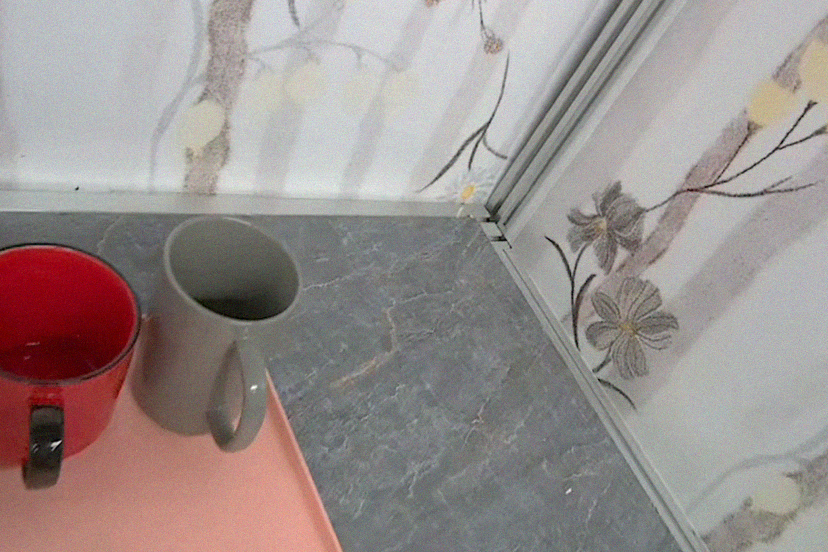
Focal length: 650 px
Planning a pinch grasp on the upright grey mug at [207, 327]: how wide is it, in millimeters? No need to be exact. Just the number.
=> 71
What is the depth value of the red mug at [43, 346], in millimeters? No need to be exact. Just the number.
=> 394
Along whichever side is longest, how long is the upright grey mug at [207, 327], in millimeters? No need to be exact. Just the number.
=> 132
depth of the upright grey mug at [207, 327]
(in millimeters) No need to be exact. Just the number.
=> 351
